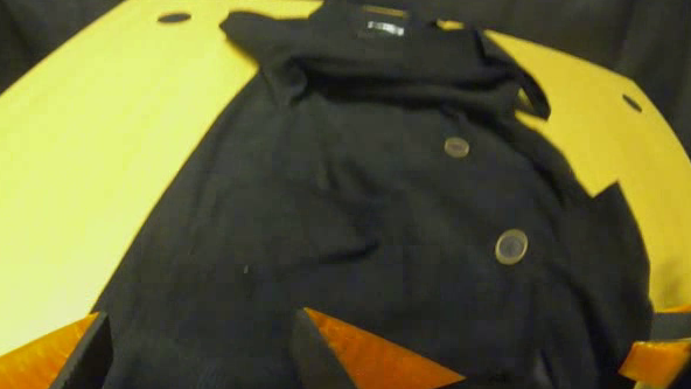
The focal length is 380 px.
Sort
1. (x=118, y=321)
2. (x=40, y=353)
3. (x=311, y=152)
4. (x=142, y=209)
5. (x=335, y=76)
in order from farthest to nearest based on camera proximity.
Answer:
1. (x=335, y=76)
2. (x=311, y=152)
3. (x=142, y=209)
4. (x=118, y=321)
5. (x=40, y=353)

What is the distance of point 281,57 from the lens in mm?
304

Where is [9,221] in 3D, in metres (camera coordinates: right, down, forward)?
(-0.223, 0.028, 0.174)

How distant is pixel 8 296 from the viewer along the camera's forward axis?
0.14 metres

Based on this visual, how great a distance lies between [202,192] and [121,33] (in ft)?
1.17

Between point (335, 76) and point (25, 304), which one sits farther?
point (335, 76)

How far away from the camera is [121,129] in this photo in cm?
25.9

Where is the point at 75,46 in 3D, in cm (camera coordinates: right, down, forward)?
(-34.2, -22.9, 35.5)

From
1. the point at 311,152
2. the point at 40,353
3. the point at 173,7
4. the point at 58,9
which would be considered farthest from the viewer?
the point at 58,9

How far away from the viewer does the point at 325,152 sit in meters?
0.27

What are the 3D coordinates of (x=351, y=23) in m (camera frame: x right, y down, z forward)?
(0.027, -0.259, 0.464)

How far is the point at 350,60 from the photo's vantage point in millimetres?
307

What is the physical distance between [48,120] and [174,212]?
187 millimetres

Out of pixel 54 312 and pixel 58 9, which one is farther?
pixel 58 9

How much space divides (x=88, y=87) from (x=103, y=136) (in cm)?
10.6

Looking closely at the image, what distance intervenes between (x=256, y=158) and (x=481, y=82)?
226 mm

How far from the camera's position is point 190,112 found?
28.7cm

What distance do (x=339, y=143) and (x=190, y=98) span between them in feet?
0.47

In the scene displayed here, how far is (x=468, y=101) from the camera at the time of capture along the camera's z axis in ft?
1.02

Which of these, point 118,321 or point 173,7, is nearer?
point 118,321

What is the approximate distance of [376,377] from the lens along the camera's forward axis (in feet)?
0.33

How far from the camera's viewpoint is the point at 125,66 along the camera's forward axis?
331 millimetres

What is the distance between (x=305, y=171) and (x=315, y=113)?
0.242 feet
